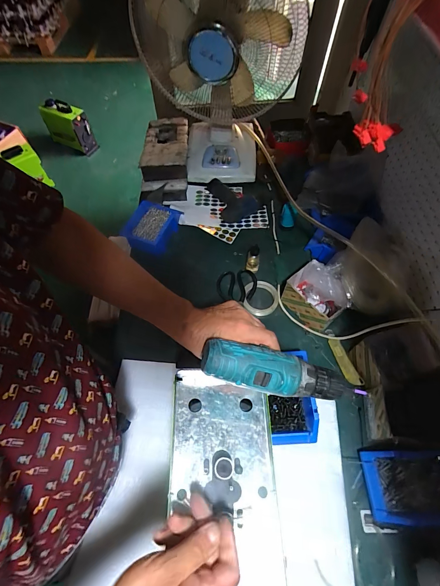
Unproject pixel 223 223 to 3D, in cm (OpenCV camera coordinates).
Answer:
(1.0, -21.8, 92.7)

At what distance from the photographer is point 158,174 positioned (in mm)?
914

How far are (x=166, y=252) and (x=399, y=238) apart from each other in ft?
2.020

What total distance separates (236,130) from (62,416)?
99.7cm

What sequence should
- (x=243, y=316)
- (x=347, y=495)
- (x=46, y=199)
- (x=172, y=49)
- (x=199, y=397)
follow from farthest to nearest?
1. (x=172, y=49)
2. (x=347, y=495)
3. (x=199, y=397)
4. (x=243, y=316)
5. (x=46, y=199)

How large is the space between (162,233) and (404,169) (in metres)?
0.665

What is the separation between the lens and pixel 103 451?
0.370 metres

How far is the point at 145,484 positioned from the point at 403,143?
994 mm

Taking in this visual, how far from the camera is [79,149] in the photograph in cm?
189.2

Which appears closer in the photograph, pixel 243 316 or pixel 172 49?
pixel 243 316

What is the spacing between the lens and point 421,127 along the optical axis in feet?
2.255

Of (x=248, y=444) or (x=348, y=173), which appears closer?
(x=248, y=444)

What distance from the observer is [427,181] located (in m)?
0.677

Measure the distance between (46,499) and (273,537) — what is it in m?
0.267

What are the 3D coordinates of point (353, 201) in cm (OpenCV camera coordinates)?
(40.3, -27.6, 88.7)

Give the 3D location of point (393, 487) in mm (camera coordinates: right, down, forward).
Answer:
(340, 382, 577)

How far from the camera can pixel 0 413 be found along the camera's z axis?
22.3 cm

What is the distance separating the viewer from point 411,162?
2.387 ft

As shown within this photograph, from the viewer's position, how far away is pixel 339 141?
3.064 feet

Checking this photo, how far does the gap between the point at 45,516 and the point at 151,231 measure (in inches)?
27.29

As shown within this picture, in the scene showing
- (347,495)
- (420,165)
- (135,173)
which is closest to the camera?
(347,495)

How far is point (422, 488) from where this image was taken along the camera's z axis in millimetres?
574

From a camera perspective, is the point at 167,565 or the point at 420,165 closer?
the point at 167,565
